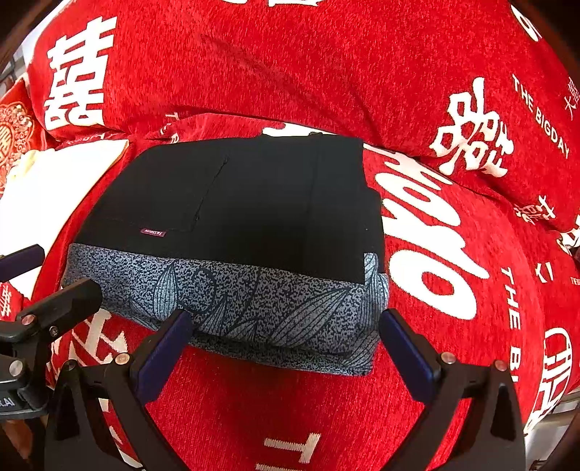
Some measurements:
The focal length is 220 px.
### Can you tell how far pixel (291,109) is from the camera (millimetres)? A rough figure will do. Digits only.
303

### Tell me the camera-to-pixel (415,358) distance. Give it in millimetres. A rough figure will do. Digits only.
68

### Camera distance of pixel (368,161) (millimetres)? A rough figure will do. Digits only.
310

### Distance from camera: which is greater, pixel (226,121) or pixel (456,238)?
pixel (226,121)

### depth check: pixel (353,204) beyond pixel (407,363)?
yes

